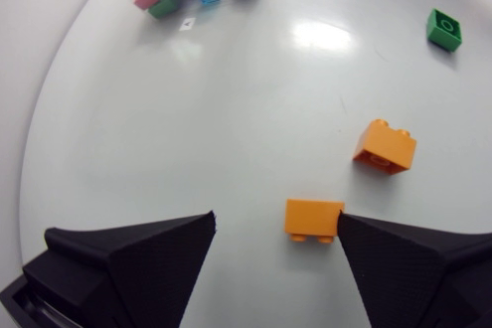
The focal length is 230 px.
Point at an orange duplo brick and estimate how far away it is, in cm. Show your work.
Position in the image: (310, 215)
Endpoints: (312, 235), (315, 201)
Size in pixels = sqrt((315 - 312)^2 + (235 - 201)^2) = 34 px
Actual size ≈ 1.9 cm
Distance = focal length * actual size / size in pixels = 230 * 1.9 / 34 = 12.9 cm
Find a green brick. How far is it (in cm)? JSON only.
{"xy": [442, 26], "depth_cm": 13.9}
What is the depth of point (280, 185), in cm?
15.4
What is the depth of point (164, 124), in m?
0.175
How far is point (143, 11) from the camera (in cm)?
21.5
